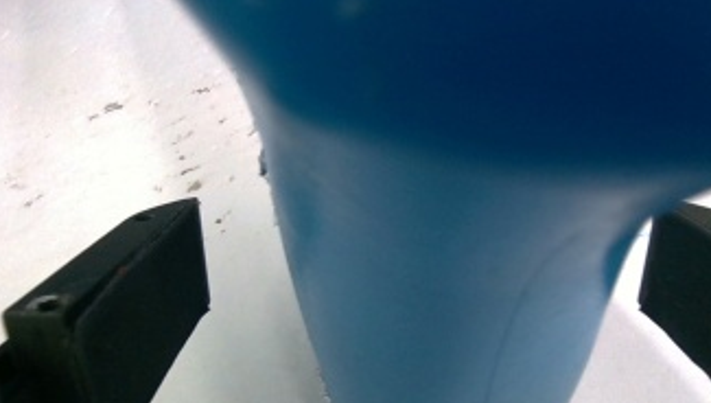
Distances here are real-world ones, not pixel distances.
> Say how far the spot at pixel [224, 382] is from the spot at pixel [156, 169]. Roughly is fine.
It's about 10 cm.
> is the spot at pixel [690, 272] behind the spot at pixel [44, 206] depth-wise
No.
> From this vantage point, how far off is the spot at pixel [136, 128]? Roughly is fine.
Around 23 cm.
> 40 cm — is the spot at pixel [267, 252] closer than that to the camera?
Yes.
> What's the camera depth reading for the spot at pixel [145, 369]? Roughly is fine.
It's 8 cm away.
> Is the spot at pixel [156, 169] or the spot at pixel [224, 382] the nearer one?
It looks like the spot at pixel [224, 382] is nearer.
